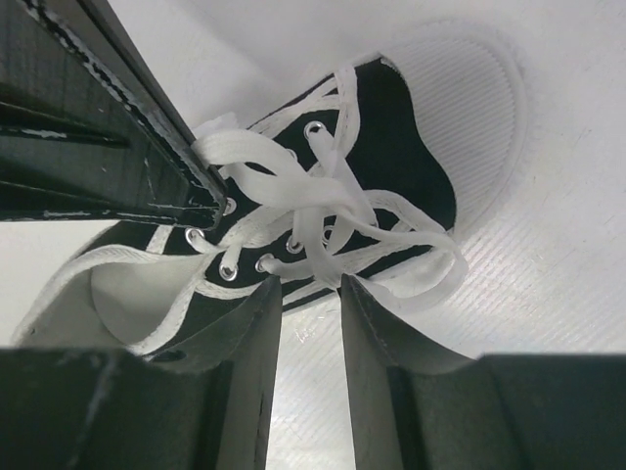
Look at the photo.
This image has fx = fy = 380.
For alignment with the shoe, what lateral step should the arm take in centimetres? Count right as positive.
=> 1.0
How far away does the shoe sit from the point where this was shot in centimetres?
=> 12.9
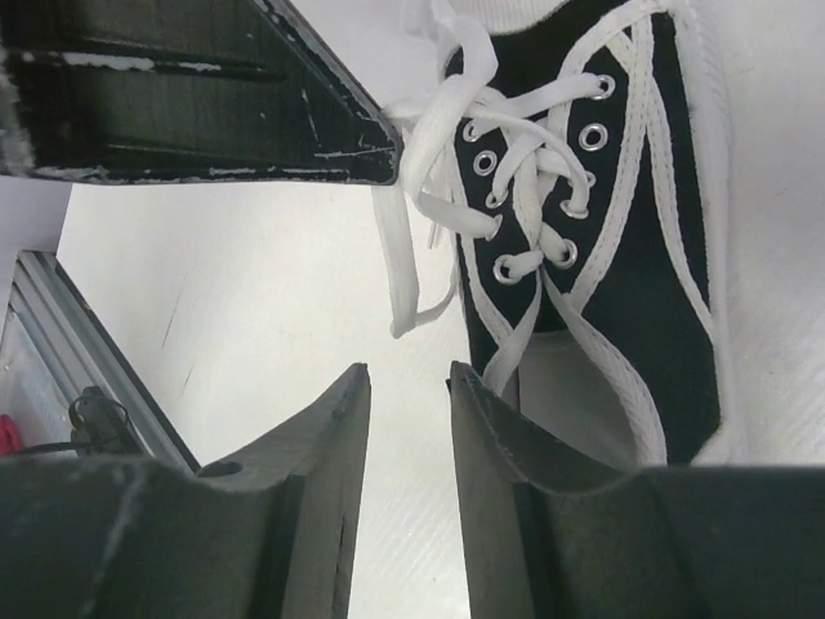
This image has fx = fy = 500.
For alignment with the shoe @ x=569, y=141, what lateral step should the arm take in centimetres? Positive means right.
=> 5.0
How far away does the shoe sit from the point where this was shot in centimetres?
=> 15.8
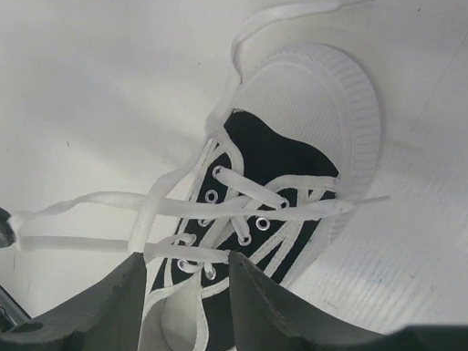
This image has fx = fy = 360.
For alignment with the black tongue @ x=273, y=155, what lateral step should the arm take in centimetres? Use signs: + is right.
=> 4.9
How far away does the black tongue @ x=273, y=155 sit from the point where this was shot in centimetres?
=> 20.4
